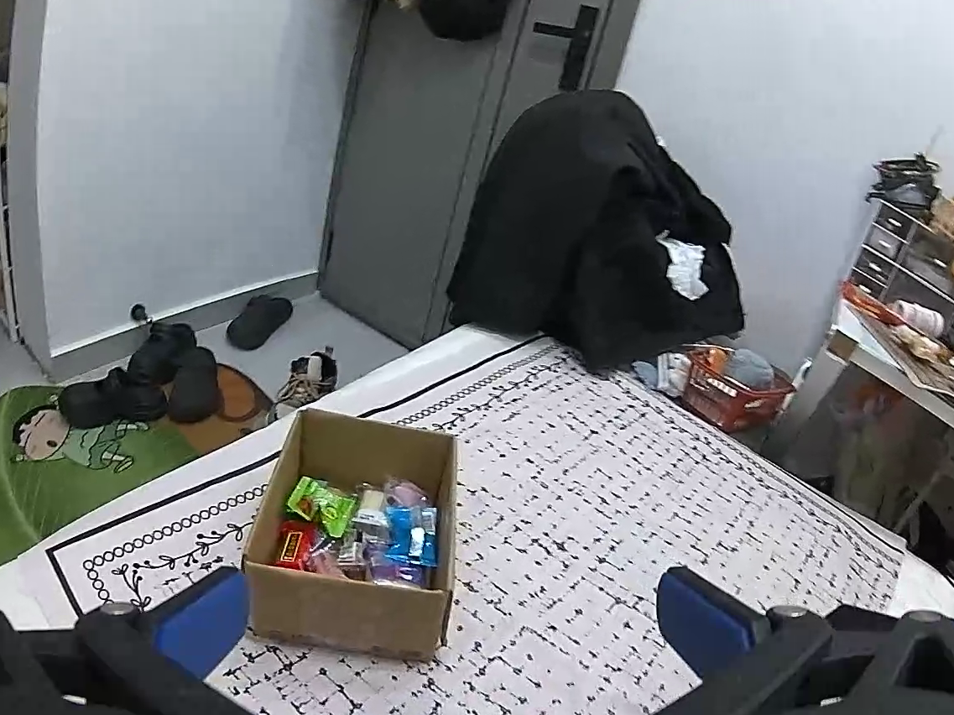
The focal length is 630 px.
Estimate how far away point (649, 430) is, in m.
0.811
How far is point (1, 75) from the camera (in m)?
1.496
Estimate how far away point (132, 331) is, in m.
1.403
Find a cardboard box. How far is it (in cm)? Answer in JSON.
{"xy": [299, 607], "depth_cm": 43.0}
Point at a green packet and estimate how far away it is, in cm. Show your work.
Position in the image: (314, 498)
Endpoints: (294, 487), (350, 520)
Size in the image = √((350 - 294)² + (520 - 487)²) = 65 px
Physical size ≈ 5.8 cm
Depth = focal length × physical size / size in the image = 630 × 5.8 / 65 = 56.2 cm
